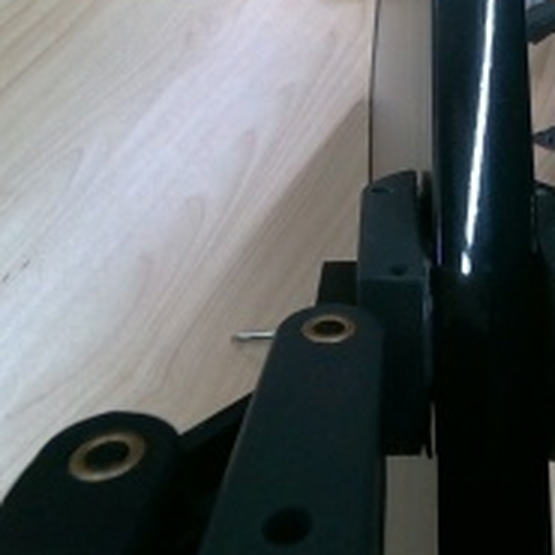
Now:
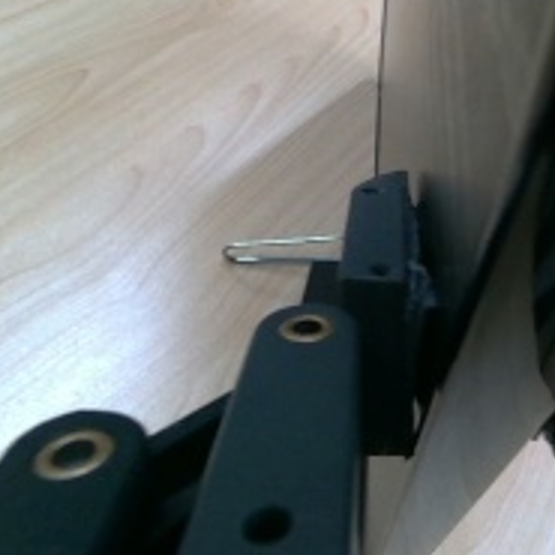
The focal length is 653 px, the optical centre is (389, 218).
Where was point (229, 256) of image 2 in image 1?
[238, 337]
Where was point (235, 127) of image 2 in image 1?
[234, 188]
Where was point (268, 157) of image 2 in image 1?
[268, 217]
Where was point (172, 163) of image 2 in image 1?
[177, 244]
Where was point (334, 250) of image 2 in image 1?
hidden
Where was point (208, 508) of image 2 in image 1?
on the gripper
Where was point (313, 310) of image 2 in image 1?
on the gripper
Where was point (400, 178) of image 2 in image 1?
on the gripper
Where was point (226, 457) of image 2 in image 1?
on the gripper
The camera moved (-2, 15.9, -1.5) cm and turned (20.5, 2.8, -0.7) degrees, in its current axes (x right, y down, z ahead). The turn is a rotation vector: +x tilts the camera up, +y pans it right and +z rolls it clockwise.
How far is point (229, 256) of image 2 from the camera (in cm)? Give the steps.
Same point in image 1: (238, 337)
Lens distortion: small
Corrected for the turn = (238, 337) rotated by (-20.5, -2.8, 0.7) degrees = (176, 609)
Parallax in y = 609 - 256 = 353 px
Pixels from centre = 609 - 218 = 391 px
Depth = (focal length * move down - pixels from centre * move ahead) / parallax = (653 * 15.9 - 391 * (-1.5)) / 353 = (10382.7 - (-586.5)) / 353 = 10969.2 / 353 = 31.1 cm
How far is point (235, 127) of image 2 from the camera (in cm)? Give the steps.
Same point in image 1: (234, 188)
Lens distortion: small
Corrected for the turn = (234, 188) rotated by (-20.5, -2.8, 0.7) degrees = (190, 428)
Parallax in y = 428 - 127 = 301 px
Pixels from centre = 428 - 218 = 210 px
Depth = (focal length * move down - pixels from centre * move ahead) / parallax = (653 * 15.9 - 210 * (-1.5)) / 301 = (10382.7 - (-315)) / 301 = 10697.7 / 301 = 35.5 cm
